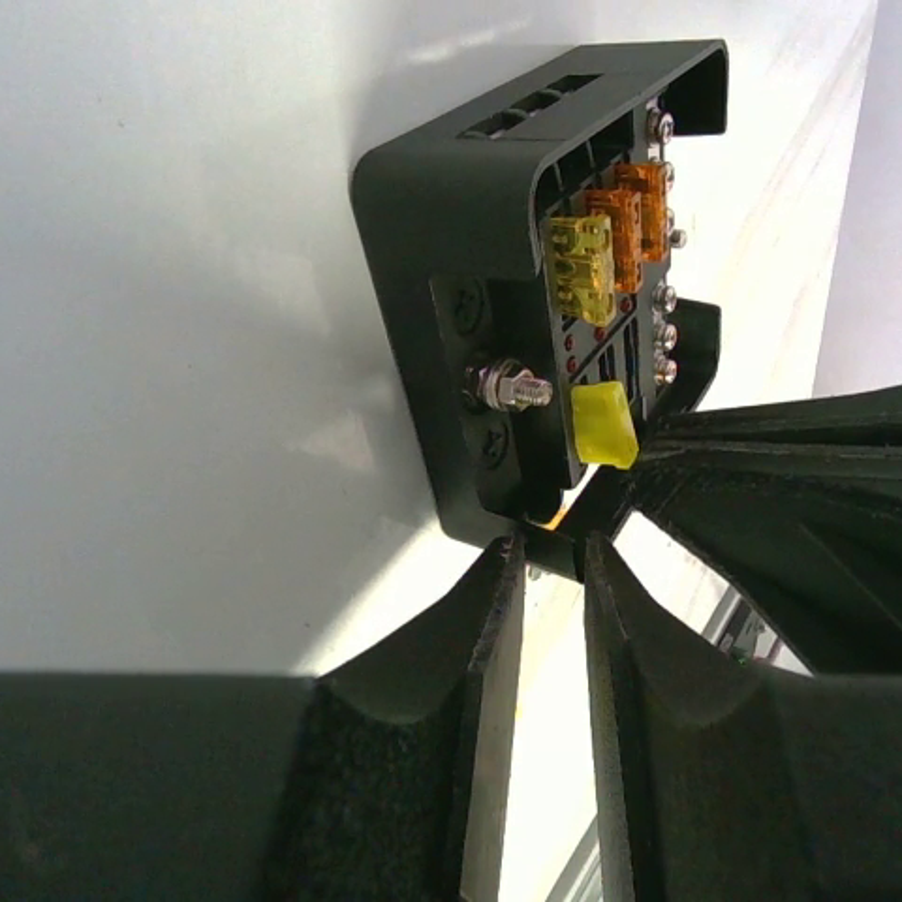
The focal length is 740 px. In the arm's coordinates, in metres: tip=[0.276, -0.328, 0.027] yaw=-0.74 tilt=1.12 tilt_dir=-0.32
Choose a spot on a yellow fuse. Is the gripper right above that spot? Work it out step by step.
Yellow fuse: at (604, 433)
Where the gripper would land: (521, 542)
Error right in the picture ≈ 0.015 m
Error up in the picture ≈ 0.021 m
Picture right, in the arm's axes = (cos(yaw), sin(yaw)) = (cos(-0.74), sin(-0.74)) = (0.738, -0.674)
Picture up, in the arm's axes = (-sin(yaw), cos(yaw)) = (0.674, 0.738)
Move = error right · picture right + error up · picture up = 0.015 · (0.738, -0.674) + 0.021 · (0.674, 0.738) = (0.025, 0.005) m
New position = tip + move = (0.276, -0.328) + (0.025, 0.005) = (0.301, -0.323) m
Distance to move = √(0.025² + 0.005²) = 0.025 m
Lined up (within 0.02 m)? 0.025 ≥ 0.02, so no
